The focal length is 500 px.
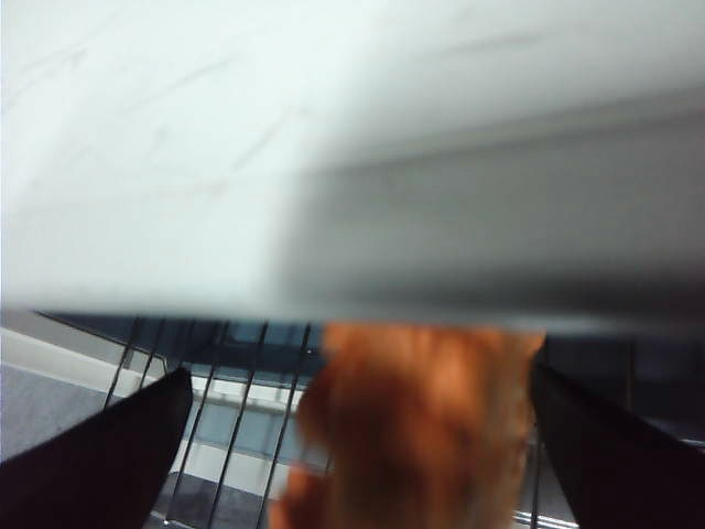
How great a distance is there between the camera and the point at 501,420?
111 mm

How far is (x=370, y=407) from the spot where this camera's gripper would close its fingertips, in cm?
1.7

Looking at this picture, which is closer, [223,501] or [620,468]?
[620,468]

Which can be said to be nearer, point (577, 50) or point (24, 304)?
point (577, 50)

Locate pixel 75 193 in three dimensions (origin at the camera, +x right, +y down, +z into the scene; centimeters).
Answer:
(-3.9, -1.0, 6.9)

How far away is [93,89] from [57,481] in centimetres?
6.2

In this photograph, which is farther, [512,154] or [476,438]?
[476,438]

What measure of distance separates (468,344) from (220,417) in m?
0.208

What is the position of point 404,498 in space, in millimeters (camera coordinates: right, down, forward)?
(9, 48, 101)

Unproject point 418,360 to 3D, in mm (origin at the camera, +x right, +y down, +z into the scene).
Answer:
(12, 21, 107)

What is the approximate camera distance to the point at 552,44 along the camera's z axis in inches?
1.77

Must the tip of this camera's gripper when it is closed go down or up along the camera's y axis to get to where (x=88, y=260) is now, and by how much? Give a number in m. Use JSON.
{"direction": "up", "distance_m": 0.030}

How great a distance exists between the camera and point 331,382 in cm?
11.4

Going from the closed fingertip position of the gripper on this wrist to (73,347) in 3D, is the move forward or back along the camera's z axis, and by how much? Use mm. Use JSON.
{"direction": "forward", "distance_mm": 129}

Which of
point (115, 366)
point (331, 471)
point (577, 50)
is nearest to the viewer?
point (577, 50)

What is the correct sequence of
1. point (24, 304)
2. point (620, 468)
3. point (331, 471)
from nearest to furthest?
1. point (24, 304)
2. point (620, 468)
3. point (331, 471)

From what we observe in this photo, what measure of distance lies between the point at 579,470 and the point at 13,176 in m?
0.117

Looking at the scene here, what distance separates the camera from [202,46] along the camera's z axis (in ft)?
0.232

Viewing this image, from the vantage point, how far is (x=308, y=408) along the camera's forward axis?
0.384 ft

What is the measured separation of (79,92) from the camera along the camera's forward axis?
8.4 centimetres

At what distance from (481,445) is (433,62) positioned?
0.084 metres

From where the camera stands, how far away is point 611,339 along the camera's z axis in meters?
0.196

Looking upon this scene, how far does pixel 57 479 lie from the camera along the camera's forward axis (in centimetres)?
7.6

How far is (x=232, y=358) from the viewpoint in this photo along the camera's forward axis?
28.8 centimetres

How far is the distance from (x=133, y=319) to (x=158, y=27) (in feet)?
0.731

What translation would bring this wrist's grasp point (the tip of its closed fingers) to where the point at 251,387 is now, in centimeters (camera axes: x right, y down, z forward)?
(-6.1, 3.9, 15.0)

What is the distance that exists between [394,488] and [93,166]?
8.1 cm
